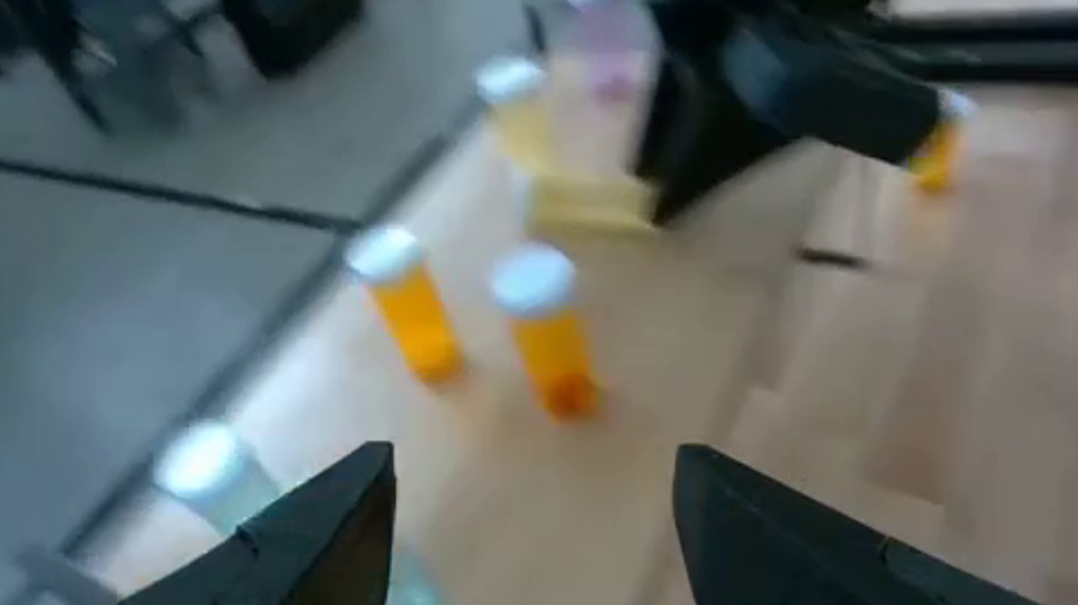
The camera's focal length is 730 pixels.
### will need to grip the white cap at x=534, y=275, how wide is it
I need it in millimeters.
27

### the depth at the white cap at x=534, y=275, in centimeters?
23.1

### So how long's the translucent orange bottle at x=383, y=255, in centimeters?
6.4

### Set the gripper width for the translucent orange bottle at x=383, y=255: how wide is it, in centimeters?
2.2

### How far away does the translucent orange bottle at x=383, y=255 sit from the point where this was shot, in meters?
0.260

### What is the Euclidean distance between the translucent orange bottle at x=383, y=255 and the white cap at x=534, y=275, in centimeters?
6.0

